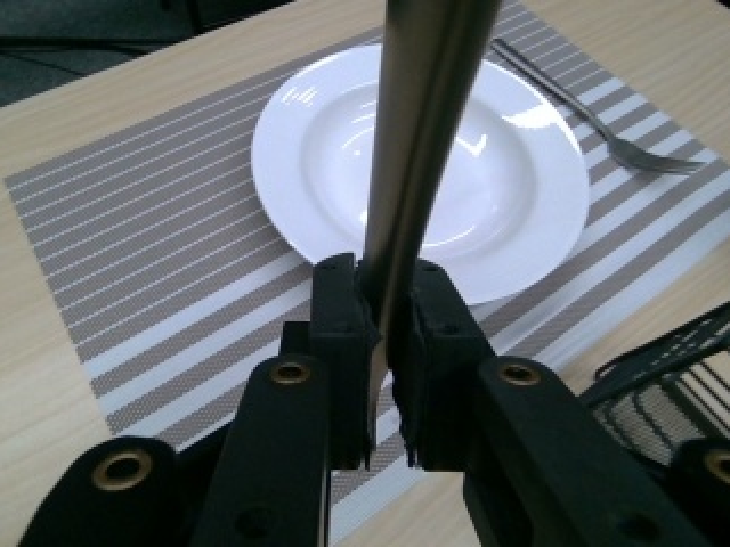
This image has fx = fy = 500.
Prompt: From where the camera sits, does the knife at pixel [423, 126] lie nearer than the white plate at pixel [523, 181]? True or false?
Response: True.

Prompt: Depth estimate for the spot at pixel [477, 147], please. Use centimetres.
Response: Roughly 36 cm from the viewpoint.

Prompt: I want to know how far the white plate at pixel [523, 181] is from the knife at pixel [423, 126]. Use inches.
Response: They're about 11 in apart.

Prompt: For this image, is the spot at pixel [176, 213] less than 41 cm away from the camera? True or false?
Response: True.

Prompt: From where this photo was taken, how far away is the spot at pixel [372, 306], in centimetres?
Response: Somewhere near 9 cm.

